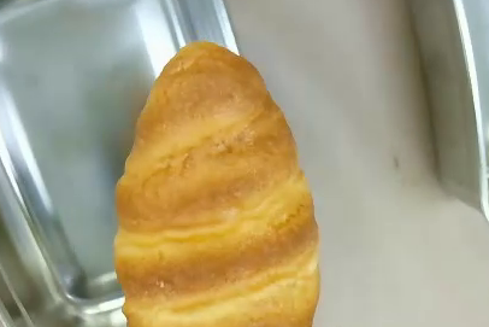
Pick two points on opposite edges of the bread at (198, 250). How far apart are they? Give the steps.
Actual size ≈ 5.1 cm
Edges: (114, 252), (317, 248)
Apparent size = √((317 - 114)² + (252 - 248)²) = 203 px
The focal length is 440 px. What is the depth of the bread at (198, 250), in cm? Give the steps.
Depth = focal length · actual size / apparent size = 440 · 5.1 / 203 = 11.1 cm
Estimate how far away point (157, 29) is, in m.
0.198
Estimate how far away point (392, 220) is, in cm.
24.7
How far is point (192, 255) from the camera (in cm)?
10.1
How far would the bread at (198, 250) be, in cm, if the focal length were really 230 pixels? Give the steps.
Depth = focal length · actual size / apparent size = 230 · 5.1 / 203 = 5.8 cm
